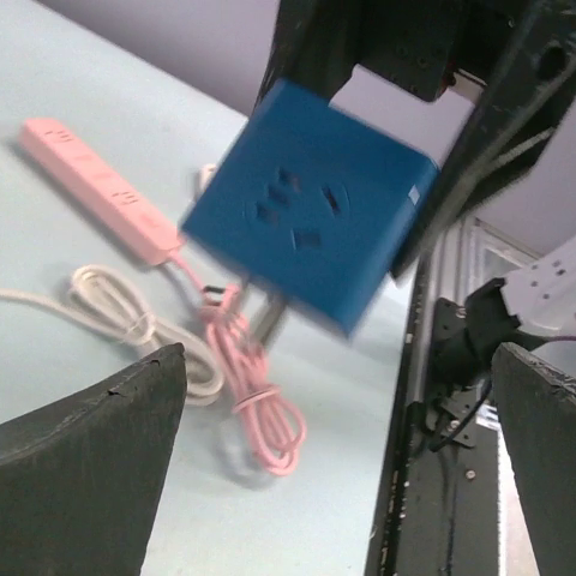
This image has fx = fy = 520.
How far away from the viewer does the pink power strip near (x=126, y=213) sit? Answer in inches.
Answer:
20.5 inches
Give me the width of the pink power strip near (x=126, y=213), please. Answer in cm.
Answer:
4.7 centimetres
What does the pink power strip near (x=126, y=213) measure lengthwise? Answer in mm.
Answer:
206 millimetres
